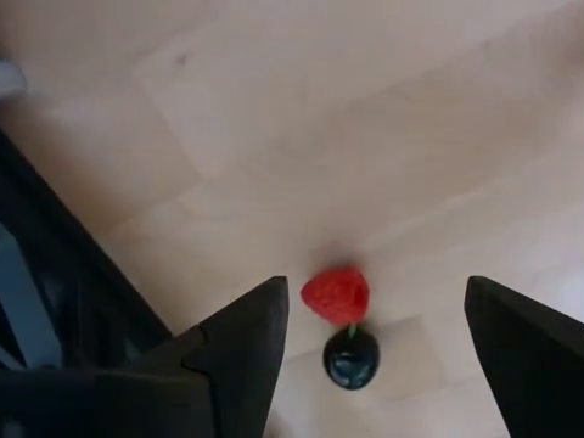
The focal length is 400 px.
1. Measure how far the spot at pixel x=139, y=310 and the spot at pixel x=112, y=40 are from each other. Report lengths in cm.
11 cm
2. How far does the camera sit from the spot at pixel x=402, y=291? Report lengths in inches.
7 in
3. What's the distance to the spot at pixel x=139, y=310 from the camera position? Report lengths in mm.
183 mm
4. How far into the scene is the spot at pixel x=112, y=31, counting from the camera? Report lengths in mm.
135 mm
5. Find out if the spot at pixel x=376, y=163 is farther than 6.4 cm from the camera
yes
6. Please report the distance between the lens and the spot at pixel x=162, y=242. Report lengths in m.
0.17 m
